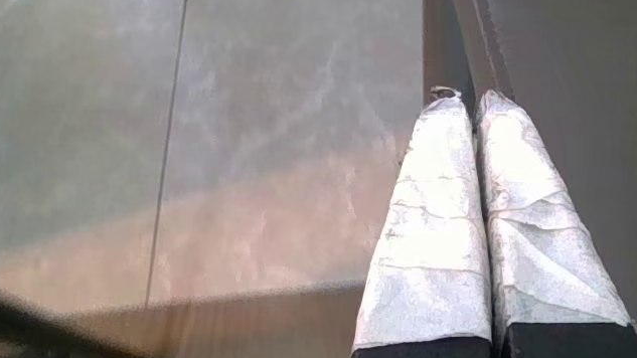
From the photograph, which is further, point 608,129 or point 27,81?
point 27,81

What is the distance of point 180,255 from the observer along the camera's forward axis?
2.759 ft

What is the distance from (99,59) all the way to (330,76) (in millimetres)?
352

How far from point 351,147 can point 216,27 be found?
0.32 metres

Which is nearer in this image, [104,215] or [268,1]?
[104,215]

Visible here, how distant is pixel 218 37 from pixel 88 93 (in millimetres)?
204

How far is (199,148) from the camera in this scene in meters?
0.92

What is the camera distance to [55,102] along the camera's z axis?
0.99 meters

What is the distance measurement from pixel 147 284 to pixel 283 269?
0.535 ft

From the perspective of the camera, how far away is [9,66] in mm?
1046

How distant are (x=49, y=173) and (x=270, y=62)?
33.3 cm

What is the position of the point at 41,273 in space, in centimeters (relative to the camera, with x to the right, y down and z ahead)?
(-32.9, 11.3, 85.0)

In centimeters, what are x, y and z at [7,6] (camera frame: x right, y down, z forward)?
(-49.3, -28.0, 111.9)

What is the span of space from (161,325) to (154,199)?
0.17m

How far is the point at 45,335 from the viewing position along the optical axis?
59.9 cm

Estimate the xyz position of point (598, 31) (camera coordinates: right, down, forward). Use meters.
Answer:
(0.110, -0.058, 0.241)

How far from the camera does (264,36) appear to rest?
1.01 m

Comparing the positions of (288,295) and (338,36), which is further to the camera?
(338,36)

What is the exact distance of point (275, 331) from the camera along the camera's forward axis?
77.3cm

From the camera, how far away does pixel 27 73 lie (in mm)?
1032

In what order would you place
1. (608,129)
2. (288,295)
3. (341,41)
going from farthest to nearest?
(341,41)
(288,295)
(608,129)

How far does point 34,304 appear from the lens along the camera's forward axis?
0.83 meters

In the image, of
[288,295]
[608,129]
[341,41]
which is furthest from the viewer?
[341,41]
